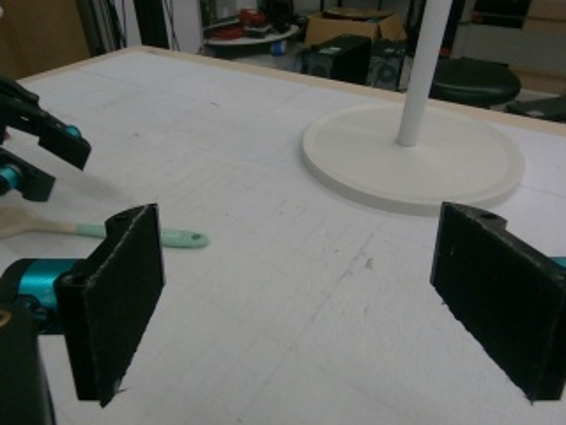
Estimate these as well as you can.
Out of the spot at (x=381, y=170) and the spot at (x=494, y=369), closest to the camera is the spot at (x=494, y=369).
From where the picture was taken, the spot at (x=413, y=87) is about 35.4 centimetres away.
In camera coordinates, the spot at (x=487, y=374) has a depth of 20.9 centimetres.
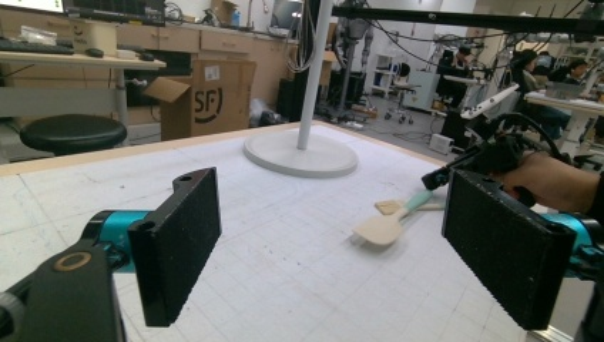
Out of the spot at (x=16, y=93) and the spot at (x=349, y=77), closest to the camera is the spot at (x=16, y=93).
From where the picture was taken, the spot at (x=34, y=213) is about 30.7 centimetres away.
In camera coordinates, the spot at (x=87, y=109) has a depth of 179.5 centimetres.
